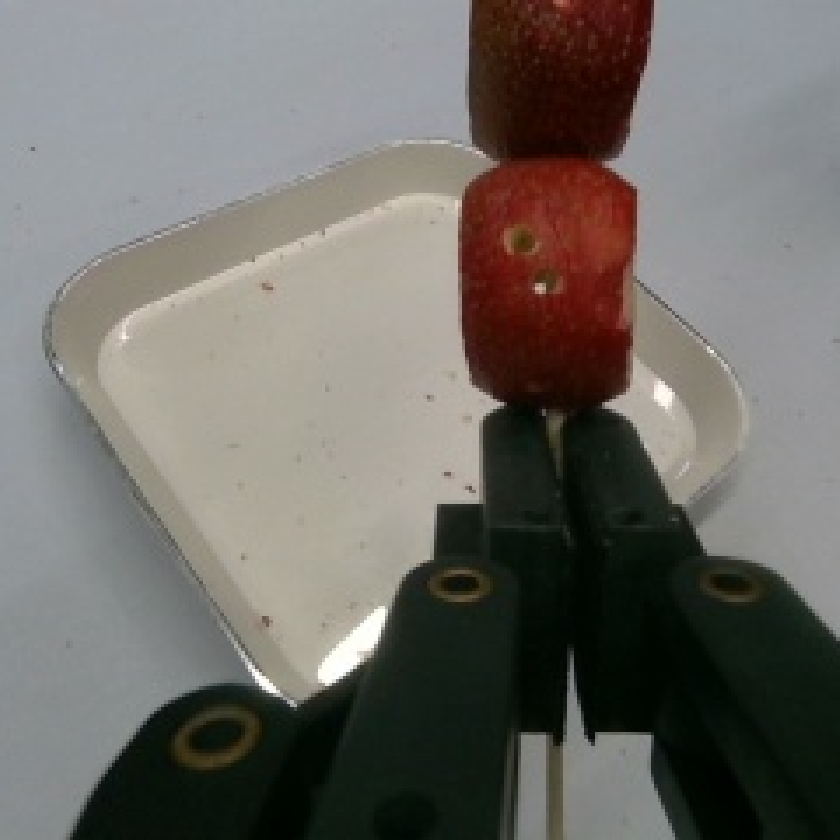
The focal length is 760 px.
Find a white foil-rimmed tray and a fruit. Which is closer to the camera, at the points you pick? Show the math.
White foil-rimmed tray: pixel (253, 337), depth ≈ 21.9 cm
Fruit: pixel (547, 236), depth ≈ 8.6 cm
Compare the depths: 8.6 < 21.9
Closer to the camera: fruit
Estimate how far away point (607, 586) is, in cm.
7.5
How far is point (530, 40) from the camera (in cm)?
8.6
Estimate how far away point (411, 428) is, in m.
0.21
